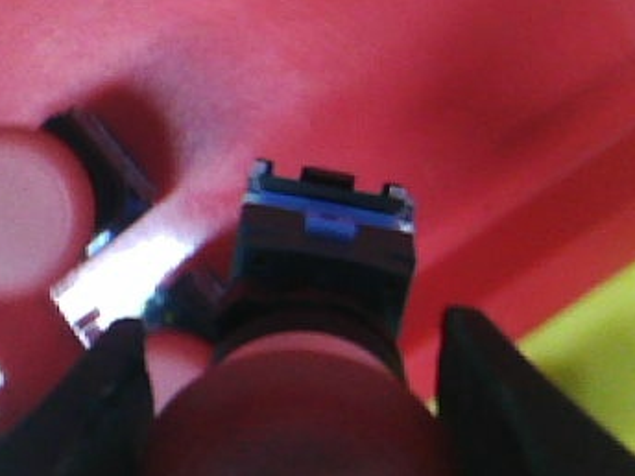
<question>Seen from the camera, which is farther off, the point at (198, 465) or the point at (133, 61)?</question>
<answer>The point at (133, 61)</answer>
<question>Work out how far the point at (401, 93) is from the camera's viewpoint. Give it in inches.</question>
<answer>10.7 inches</answer>
<question>Determine the additional camera distance of the point at (176, 152) over the point at (274, 235). Give it in inches.</question>
<answer>5.6 inches</answer>
<question>What depth does the camera see the point at (508, 316) at? Give it in inches.</question>
<answer>9.9 inches</answer>
